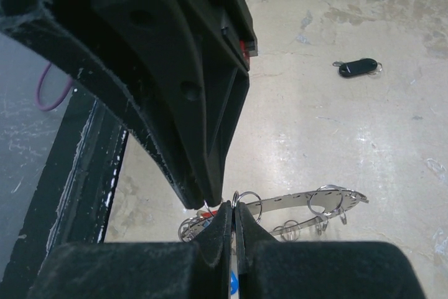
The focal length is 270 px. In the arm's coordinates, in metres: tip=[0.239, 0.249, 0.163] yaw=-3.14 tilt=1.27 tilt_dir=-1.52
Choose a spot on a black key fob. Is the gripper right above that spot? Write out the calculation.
Black key fob: pixel (358, 68)
Spot straight below the gripper: (259, 240)
Error right in the picture ~ 0.138 m
Error up in the picture ~ 0.213 m
Picture right, in the arm's axes = (cos(yaw), sin(yaw)) = (cos(-3.14), sin(-3.14)) = (-1.000, -0.002)
Picture up, in the arm's axes = (-sin(yaw), cos(yaw)) = (0.002, -1.000)
Move = error right * picture right + error up * picture up = 0.138 * (-1.000, -0.002) + 0.213 * (0.002, -1.000) = (-0.138, -0.213) m
Target = tip + move = (0.239, 0.249) + (-0.138, -0.213) = (0.101, 0.036) m
Length of the move = sqrt((-0.138)**2 + (-0.213)**2) = 0.254 m
Lined up (within 0.02 m)? 0.254 >= 0.02, so no
